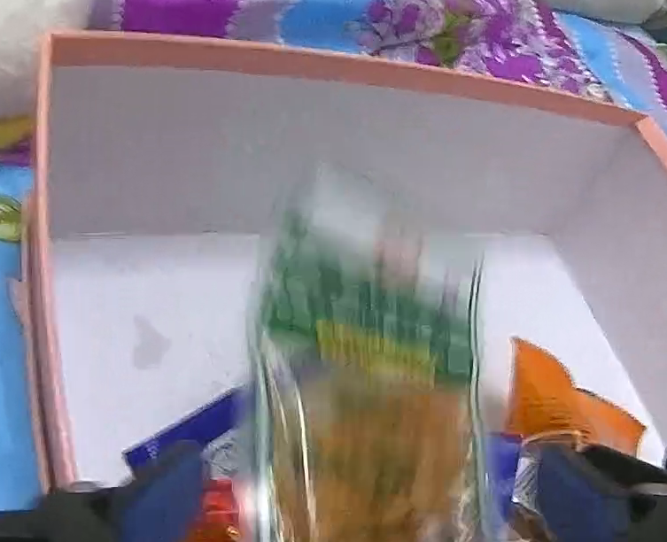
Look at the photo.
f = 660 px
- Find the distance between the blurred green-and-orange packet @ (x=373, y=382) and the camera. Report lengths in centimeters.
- About 15.1cm from the camera.
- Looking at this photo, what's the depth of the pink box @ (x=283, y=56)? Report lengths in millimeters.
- The pink box @ (x=283, y=56) sits about 258mm away.
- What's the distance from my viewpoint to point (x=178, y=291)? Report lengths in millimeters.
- Maybe 306mm.
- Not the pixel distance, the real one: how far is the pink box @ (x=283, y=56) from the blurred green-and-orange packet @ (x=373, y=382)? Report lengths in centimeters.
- Roughly 15.8cm.
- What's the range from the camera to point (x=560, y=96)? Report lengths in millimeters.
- Roughly 329mm from the viewpoint.
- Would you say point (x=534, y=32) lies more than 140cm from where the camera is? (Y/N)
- N
